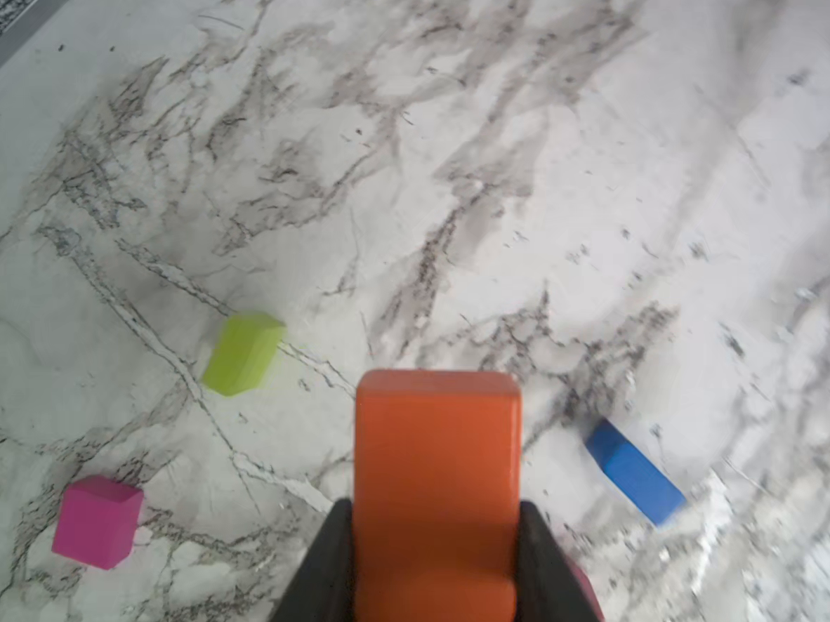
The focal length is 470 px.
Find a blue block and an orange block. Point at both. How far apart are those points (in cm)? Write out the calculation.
Blue block: at (624, 465), depth ≈ 18.0 cm
Orange block: at (437, 421), depth ≈ 8.2 cm
Offset across the image ≈ 8.7 cm
Depth offset = 18.0 − 8.2 = 9.8 cm
Straight-line distance = √(offset across the image² + depth offset²) = √(8.7² + 9.8²) = 13.1 cm
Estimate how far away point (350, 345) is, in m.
0.226
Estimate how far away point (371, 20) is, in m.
0.235
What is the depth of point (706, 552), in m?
0.202
